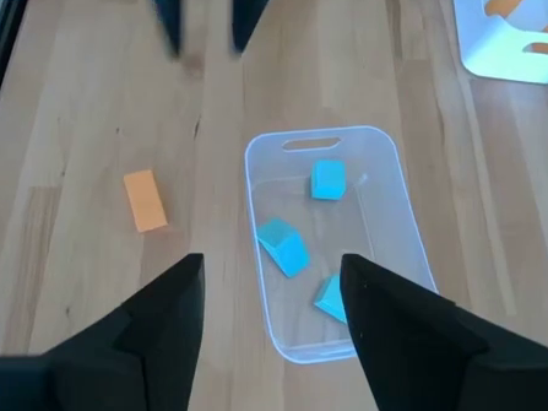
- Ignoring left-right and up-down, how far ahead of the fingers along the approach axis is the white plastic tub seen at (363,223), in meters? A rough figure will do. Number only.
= 0.29
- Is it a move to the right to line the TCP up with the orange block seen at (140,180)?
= No.
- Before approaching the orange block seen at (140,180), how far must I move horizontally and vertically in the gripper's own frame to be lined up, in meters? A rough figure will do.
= left: 0.11 and down: 0.07
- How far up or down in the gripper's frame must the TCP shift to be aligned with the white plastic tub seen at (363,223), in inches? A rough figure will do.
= down: 5
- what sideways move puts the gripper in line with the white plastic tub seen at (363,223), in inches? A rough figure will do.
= right: 5
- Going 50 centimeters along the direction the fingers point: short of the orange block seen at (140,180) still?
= No.
